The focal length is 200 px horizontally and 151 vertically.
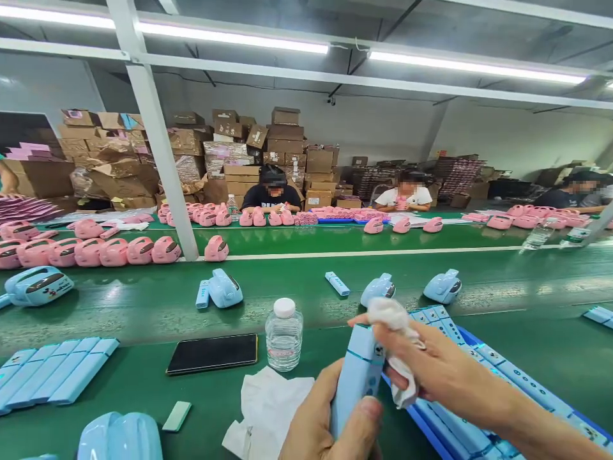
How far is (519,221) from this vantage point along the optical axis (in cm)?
163.4

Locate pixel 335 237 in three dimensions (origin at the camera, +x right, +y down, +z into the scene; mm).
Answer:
(208, 70, 1457)

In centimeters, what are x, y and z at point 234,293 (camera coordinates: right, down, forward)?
(-19.7, 22.9, 52.4)

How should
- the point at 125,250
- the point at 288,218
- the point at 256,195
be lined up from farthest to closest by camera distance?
the point at 256,195 > the point at 288,218 > the point at 125,250

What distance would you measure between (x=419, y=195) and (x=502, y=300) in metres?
1.440

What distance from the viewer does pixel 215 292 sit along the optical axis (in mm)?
519

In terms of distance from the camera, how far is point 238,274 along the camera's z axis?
30.16 inches

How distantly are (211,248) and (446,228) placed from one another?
5.027 feet

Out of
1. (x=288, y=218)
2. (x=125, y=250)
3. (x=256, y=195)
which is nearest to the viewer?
(x=125, y=250)

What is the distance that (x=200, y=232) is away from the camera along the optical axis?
4.125 feet

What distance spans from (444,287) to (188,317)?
727 millimetres

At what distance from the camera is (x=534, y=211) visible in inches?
76.47

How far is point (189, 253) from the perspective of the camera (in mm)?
745

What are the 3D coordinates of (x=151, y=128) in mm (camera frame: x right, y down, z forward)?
(-416, -358, 515)

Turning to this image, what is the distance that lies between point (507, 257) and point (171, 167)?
177.2 cm

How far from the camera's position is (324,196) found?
3636 mm

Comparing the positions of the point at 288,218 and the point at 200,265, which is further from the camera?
the point at 288,218

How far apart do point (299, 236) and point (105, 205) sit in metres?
3.782

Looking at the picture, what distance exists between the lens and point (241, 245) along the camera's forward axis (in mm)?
1383

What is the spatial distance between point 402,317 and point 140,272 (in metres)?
0.875

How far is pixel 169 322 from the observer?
1.593 ft

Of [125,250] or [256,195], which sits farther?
[256,195]
